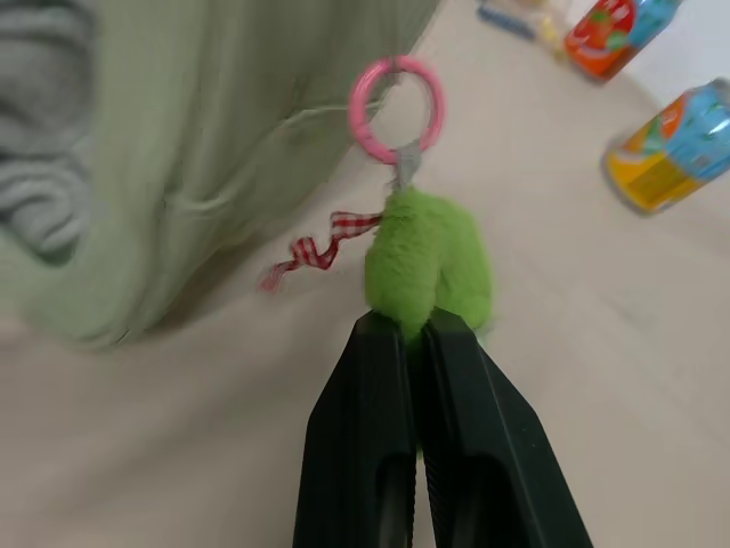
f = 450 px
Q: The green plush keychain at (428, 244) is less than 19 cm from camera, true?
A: Yep.
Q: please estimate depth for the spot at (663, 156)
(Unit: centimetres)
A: 32.0
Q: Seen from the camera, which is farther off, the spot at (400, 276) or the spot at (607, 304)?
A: spot at (607, 304)
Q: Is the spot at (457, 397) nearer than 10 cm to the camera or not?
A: Yep.
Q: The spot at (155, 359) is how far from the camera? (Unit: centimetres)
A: 15.0
